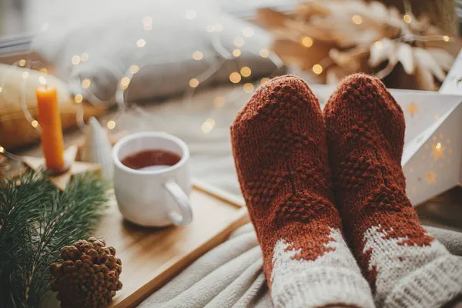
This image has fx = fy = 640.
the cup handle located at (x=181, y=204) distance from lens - 27 in
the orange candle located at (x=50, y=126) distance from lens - 30 in
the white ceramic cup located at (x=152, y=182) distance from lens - 27 in
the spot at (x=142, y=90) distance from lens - 39 in
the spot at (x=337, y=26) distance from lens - 38 in
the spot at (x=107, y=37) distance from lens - 38 in
